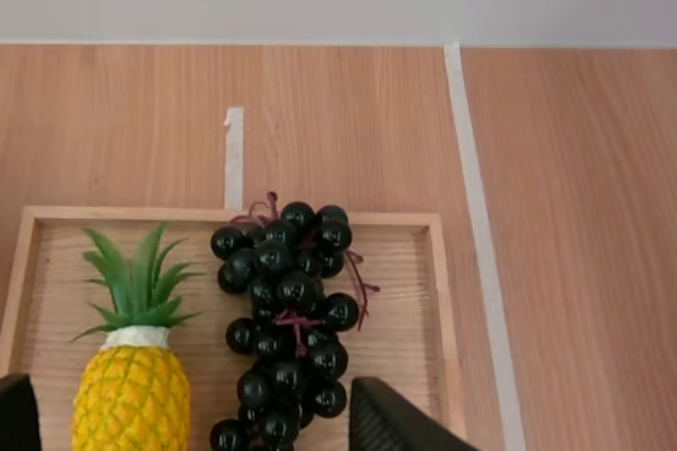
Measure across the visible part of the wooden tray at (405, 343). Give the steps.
Physical size ≈ 13.0 cm
Edges: (0, 341), (227, 349)
Apparent size = √((227 − 0)² + (349 − 341)²) = 227 px
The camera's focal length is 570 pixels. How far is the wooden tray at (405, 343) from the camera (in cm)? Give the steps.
Distance from the camera = focal length × physical size ÷ apparent size = 570 × 13.0 ÷ 227 = 32.6 cm
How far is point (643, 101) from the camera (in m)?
0.406
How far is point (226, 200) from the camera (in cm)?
37.7
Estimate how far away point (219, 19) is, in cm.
40.3
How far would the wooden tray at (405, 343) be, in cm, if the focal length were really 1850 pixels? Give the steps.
Distance from the camera = focal length × physical size ÷ apparent size = 1850 × 13.0 ÷ 227 = 105.9 cm
